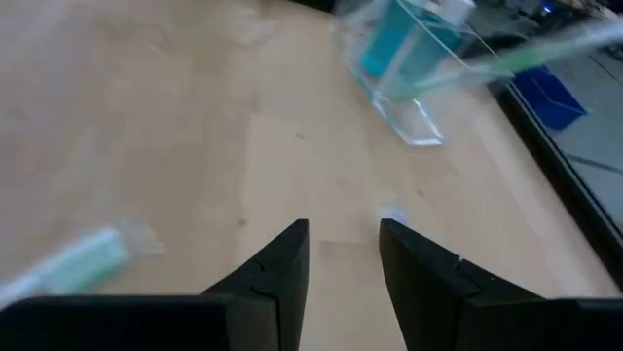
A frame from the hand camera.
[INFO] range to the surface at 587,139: 259.1cm
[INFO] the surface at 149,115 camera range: 19.8cm
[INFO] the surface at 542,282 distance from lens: 22.4cm
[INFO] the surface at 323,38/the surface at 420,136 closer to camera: The surface at 420,136
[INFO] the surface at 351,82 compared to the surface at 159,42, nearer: The surface at 159,42
